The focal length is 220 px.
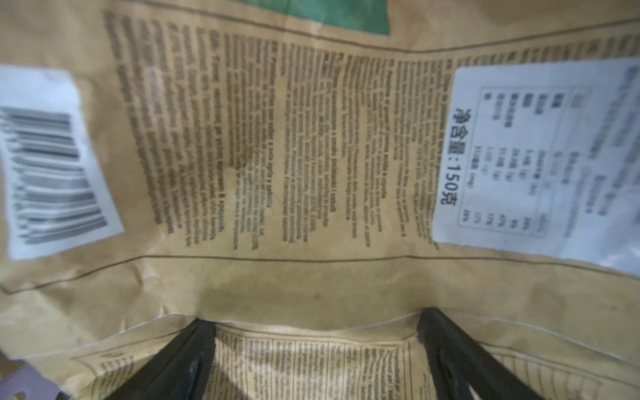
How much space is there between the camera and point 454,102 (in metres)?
0.07

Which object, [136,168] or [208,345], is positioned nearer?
[136,168]

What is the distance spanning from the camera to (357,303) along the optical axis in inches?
3.47

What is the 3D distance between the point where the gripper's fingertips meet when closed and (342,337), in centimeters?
1.1

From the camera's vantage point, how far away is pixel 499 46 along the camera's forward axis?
0.07 m

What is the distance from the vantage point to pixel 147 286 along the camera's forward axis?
81 millimetres

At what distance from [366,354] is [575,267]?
84mm

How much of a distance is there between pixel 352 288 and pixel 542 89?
0.284 feet

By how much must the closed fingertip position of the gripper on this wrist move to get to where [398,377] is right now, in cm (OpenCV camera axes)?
(3.4, 2.2, 0.0)

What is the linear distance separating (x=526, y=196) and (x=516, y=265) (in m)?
0.03

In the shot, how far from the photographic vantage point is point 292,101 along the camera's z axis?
0.07m

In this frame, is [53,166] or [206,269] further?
[206,269]

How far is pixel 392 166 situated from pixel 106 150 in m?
0.09

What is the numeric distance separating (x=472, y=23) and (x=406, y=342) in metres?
0.11

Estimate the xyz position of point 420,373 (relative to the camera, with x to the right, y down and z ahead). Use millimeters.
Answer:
(44, 70, 95)

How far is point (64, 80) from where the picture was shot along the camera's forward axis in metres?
0.05

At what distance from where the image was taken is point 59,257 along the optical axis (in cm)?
6.6

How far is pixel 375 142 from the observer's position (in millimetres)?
77

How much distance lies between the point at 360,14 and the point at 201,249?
0.09m

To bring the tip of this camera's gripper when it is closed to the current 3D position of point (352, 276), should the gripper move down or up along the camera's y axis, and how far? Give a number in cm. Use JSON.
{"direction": "up", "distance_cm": 2.2}

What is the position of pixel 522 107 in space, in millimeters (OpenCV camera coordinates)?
(65, -26, 71)

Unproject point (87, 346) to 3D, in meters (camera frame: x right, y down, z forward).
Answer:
(-0.080, 0.049, 0.078)

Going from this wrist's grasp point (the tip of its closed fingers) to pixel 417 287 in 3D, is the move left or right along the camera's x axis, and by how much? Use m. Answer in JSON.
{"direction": "right", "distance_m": 0.039}

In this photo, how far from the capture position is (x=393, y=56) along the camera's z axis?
0.235 ft
